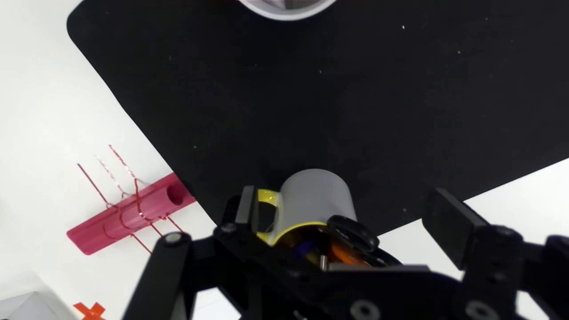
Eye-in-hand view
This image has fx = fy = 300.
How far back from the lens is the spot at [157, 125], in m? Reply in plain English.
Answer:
The camera sees the spot at [157, 125] at a depth of 0.328 m.
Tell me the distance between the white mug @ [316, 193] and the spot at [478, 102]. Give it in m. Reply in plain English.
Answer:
Going straight from the white mug @ [316, 193] to the spot at [478, 102] covers 0.175 m.
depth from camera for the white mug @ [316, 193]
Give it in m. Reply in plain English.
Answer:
The distance between the lens and the white mug @ [316, 193] is 0.283 m.
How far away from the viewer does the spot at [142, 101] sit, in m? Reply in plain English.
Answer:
In this image, the depth of the spot at [142, 101] is roughly 0.319 m.
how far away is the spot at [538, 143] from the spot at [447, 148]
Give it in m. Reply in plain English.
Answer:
A straight line from the spot at [447, 148] to the spot at [538, 143] would be 0.083 m long.
